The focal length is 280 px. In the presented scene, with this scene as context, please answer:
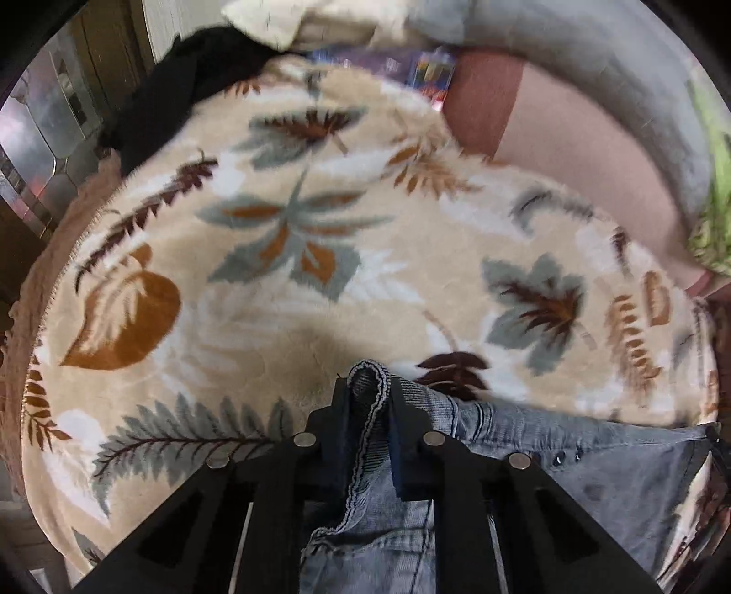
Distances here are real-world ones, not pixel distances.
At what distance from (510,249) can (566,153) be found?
0.24 metres

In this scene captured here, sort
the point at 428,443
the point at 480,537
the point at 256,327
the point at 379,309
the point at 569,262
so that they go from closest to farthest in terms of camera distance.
the point at 480,537, the point at 428,443, the point at 256,327, the point at 379,309, the point at 569,262

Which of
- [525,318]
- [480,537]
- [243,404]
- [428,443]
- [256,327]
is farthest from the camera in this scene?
[525,318]

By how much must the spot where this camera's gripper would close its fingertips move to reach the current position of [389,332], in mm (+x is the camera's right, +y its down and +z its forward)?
(20, -20, 90)

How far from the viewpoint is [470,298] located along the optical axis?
0.806ft

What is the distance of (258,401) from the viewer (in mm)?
186

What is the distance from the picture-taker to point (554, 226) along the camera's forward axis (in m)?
0.31

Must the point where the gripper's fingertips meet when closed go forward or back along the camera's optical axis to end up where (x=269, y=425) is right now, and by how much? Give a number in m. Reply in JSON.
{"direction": "forward", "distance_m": 0.051}

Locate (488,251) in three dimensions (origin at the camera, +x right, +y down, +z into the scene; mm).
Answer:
(131, -66, 272)

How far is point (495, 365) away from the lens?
22.5cm

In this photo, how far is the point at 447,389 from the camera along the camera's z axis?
211mm

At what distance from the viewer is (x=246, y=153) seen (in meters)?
0.27

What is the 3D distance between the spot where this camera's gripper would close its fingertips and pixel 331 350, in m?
0.08

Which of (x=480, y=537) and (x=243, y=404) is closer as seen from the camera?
(x=480, y=537)

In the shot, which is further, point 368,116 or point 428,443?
point 368,116

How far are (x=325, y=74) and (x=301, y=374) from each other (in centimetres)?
40.5

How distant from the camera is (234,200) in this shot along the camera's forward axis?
233 mm

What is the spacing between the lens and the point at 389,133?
29.2cm

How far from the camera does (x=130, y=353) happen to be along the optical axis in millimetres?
174

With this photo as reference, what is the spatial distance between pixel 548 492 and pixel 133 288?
0.28 m

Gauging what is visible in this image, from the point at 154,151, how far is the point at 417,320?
419 mm

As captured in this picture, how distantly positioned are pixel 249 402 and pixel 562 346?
11.83 inches

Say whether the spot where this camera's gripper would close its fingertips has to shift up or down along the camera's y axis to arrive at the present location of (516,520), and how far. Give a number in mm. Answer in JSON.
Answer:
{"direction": "down", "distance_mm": 17}

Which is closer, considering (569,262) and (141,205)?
(141,205)

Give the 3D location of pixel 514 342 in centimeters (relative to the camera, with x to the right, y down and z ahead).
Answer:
(14.0, 2.6, 23.5)

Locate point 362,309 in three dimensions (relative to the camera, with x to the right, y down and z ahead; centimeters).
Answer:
(-0.2, -0.4, 22.3)

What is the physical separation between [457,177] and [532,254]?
0.14 meters
